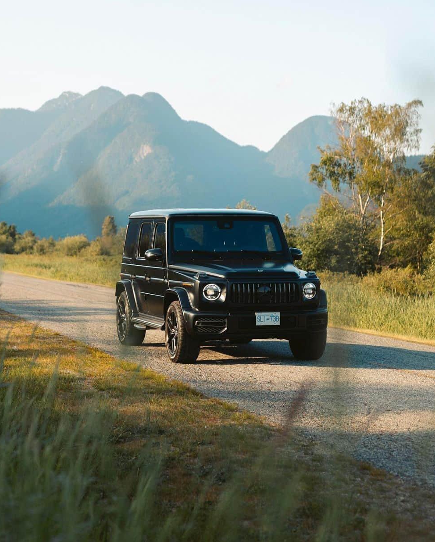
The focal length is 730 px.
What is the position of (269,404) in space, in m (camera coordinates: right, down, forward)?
(0.54, 1.36, 7.47)

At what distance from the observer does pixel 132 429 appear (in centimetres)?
585

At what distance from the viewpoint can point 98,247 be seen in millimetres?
1934

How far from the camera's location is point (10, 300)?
2114 centimetres

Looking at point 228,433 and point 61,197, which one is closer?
point 61,197

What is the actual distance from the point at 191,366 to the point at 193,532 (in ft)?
20.9

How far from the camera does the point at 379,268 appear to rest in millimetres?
53244

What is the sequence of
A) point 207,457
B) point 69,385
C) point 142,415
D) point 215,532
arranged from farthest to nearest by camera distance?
1. point 69,385
2. point 142,415
3. point 207,457
4. point 215,532

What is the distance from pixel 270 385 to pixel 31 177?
246 inches

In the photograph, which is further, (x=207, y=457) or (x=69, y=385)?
(x=69, y=385)

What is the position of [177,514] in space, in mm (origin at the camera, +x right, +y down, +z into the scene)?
(-208, 1269, 3801)

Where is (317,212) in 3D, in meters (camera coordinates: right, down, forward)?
(8.08, -4.74, 58.73)

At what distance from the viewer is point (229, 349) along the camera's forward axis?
11874 millimetres

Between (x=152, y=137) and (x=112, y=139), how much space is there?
304 cm

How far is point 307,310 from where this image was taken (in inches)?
398

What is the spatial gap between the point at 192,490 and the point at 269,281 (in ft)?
18.7

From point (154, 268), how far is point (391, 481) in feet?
22.5

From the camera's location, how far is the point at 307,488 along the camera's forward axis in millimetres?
4342

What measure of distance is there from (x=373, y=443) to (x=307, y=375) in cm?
315

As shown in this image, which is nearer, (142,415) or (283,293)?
(142,415)

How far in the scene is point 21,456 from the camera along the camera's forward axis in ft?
9.50

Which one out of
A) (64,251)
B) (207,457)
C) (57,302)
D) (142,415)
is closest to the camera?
(207,457)

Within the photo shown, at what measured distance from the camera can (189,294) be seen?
32.9 feet
